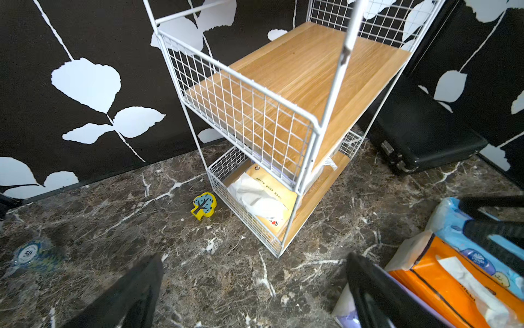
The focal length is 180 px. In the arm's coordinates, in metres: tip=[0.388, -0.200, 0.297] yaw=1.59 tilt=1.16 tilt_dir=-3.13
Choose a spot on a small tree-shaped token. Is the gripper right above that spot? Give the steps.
Small tree-shaped token: pixel (203, 205)
Where the gripper would land: (255, 304)
Error right in the picture ≈ -0.112 m
Error up in the picture ≈ 0.159 m
Picture right, in the arm's axes = (cos(yaw), sin(yaw)) = (cos(1.59), sin(1.59)) = (-0.019, 1.000)
Picture up, in the arm's axes = (-sin(yaw), cos(yaw)) = (-1.000, -0.019)
Move = error right × picture right + error up × picture up = -0.112 × (-0.019, 1.000) + 0.159 × (-1.000, -0.019) = (-0.157, -0.115) m
Target = tip + move = (0.388, -0.200) + (-0.157, -0.115) = (0.231, -0.315) m
Distance to move = √((-0.157)² + (-0.115)²) = 0.195 m
Lined up (within 0.02 m)? 0.195 ≥ 0.02, so no
